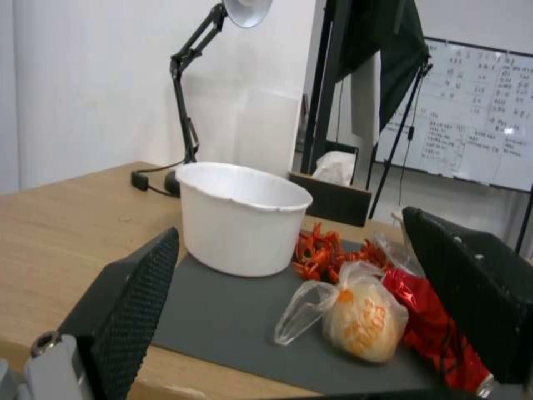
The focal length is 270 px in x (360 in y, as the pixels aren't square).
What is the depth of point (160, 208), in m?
0.56
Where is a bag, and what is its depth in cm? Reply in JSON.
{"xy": [363, 318], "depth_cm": 27.6}
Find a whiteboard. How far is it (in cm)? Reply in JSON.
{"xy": [472, 124], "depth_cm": 239.5}
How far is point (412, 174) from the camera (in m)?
2.80
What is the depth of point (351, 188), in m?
0.72
